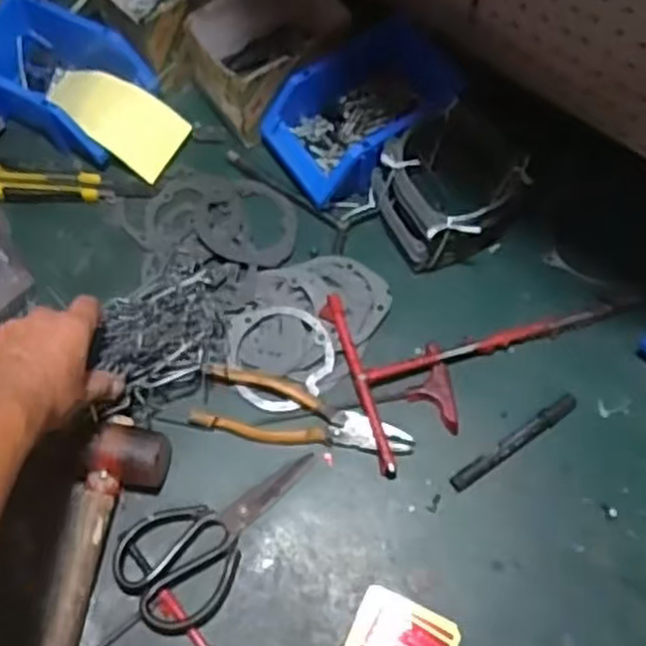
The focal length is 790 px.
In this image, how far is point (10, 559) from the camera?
1.218m

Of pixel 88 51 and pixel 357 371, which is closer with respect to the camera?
pixel 357 371

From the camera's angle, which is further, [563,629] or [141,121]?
[141,121]

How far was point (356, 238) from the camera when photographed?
813mm

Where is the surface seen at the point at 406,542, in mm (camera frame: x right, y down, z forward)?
(73, 192, 684)

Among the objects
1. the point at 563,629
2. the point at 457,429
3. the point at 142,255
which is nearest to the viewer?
the point at 563,629

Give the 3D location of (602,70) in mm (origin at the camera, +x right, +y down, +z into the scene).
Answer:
(270, -244, 801)

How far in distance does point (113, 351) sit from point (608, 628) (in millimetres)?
474

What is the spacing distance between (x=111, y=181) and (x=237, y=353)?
9.50 inches

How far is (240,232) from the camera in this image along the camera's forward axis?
80.0 cm

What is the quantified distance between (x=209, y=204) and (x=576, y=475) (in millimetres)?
440

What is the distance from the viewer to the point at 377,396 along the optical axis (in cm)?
72.7

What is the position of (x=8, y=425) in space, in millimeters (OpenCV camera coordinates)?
(-196, 64, 476)

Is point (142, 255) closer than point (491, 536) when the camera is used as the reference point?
No

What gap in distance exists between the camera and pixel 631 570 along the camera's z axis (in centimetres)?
67.5

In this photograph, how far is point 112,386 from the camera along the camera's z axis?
65.2cm

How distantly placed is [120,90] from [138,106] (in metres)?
0.025

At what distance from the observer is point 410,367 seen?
73.2 cm

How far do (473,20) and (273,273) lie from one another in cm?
34.8

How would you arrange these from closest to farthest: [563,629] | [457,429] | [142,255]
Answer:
[563,629] < [457,429] < [142,255]

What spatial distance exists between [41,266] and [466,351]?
0.436 meters

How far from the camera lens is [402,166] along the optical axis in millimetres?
737

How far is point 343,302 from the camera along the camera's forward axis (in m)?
0.763
